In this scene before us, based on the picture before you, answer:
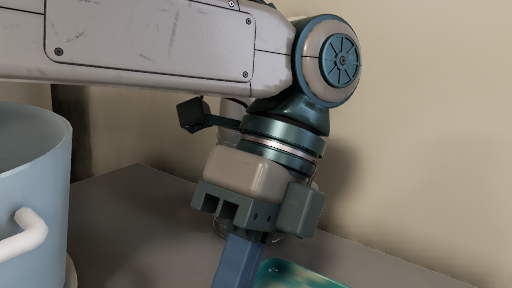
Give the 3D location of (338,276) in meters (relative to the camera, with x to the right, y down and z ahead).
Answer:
(0.094, 0.152, 0.462)

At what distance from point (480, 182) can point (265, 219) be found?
31.7 cm

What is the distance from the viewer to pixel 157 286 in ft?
1.385

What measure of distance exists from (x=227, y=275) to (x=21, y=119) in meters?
0.282

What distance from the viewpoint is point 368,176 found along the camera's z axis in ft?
1.778

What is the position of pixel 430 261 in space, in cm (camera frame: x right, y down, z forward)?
(22.5, 15.2, 52.0)

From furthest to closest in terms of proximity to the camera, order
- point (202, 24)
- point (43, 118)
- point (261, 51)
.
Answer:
point (43, 118) > point (261, 51) > point (202, 24)

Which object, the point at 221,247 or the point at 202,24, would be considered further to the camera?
the point at 221,247

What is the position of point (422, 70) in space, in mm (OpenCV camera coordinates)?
(196, -87, 476)

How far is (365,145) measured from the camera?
535 millimetres

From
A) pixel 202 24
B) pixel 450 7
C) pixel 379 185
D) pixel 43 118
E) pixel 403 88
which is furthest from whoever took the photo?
pixel 379 185

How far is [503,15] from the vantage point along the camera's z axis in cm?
42.1

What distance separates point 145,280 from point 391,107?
353 mm

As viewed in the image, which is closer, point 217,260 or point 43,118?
point 43,118

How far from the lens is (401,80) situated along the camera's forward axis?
0.492 m

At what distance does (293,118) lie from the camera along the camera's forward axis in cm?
29.1

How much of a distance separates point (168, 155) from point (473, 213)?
0.504 metres

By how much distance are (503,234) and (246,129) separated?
13.91 inches

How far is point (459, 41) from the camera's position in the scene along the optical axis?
1.471 ft

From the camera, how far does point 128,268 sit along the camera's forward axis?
44.7 centimetres

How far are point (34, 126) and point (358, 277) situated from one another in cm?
38.8

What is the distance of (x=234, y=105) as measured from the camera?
0.461m

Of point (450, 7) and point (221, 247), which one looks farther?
point (221, 247)
